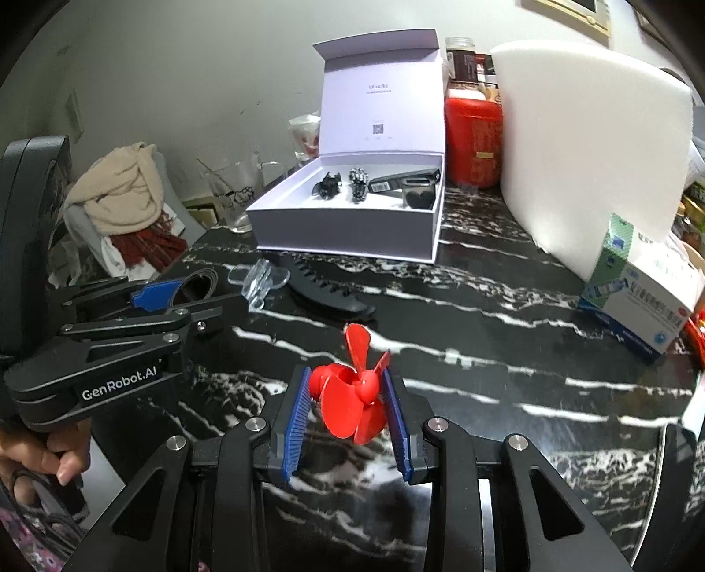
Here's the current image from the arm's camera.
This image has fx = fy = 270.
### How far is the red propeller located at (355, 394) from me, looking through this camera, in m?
0.098m.

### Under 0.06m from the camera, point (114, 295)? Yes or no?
No.

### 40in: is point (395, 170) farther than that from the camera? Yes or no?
No.

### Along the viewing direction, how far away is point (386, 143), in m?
0.398m.

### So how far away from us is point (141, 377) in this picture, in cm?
7.6cm.

